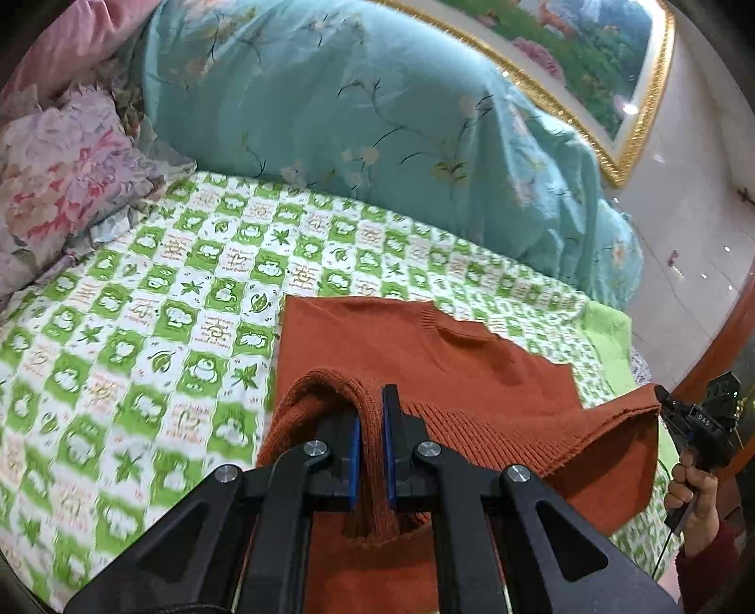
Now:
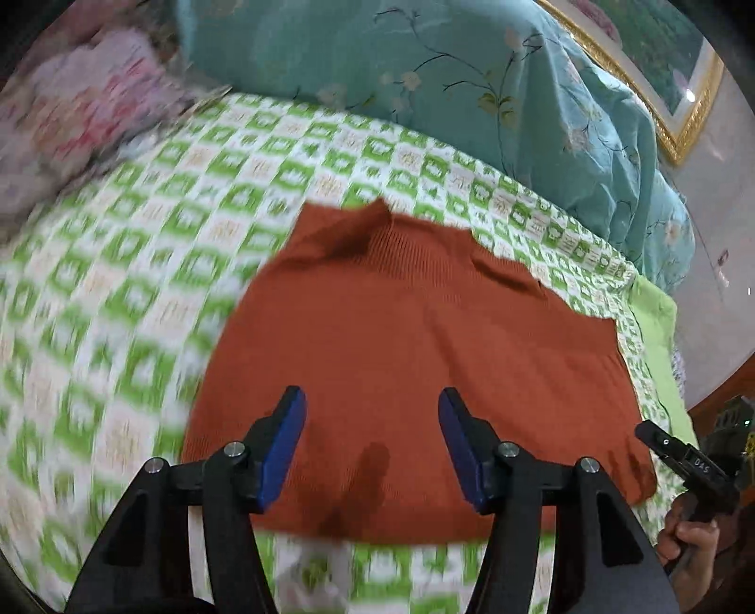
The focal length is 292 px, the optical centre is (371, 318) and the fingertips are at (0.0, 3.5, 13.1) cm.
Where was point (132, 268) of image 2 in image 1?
[135, 374]
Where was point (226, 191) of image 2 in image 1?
[209, 287]
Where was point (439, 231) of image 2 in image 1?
[406, 307]
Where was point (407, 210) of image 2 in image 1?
[375, 291]
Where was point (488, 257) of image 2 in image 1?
[450, 323]
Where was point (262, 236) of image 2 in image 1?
[252, 335]
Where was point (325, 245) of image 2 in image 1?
[311, 338]
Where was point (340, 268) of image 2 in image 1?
[330, 358]
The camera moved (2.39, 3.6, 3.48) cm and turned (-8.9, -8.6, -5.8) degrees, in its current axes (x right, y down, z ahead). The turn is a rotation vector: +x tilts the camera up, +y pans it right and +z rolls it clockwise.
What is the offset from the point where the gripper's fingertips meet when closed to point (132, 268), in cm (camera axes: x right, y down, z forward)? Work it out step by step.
Same point in image 1: (135, 374)
Lens distortion: too large to triangulate
Estimated depth: about 16.9 cm
Right of the camera: about -18.8 cm
Down from the camera: about -3.9 cm
From the fingertips = (right, down, depth) - fingertips = (-18.8, -3.9, 16.9) - (0.0, 3.5, 13.1) = (-18.8, -7.4, 3.8) cm
Between the fingers? no
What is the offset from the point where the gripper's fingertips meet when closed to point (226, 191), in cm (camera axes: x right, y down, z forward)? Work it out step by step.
Same point in image 1: (209, 287)
Lens distortion: too large to triangulate
Estimated depth: about 24.8 cm
Right of the camera: about -14.6 cm
Down from the camera: about -12.7 cm
From the fingertips = (right, down, depth) - fingertips = (-14.6, -12.7, 24.8) - (0.0, 3.5, 13.1) = (-14.6, -16.2, 11.7) cm
Between the fingers? no
